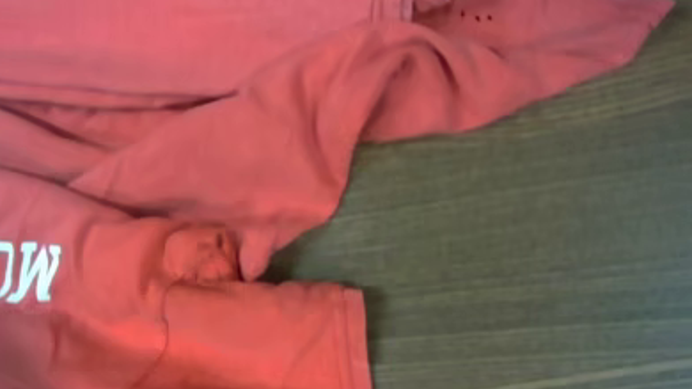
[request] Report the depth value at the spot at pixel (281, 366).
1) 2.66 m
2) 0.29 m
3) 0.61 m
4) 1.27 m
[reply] 2)
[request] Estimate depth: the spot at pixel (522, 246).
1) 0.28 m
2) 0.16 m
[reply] 1)
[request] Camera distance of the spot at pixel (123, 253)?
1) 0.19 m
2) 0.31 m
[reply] 2)
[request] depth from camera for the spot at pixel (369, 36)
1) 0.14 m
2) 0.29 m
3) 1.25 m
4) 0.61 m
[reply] 2)
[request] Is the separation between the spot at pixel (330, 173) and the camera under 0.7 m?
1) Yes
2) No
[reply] 1)
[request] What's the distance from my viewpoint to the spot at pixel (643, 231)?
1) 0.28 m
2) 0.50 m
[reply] 1)
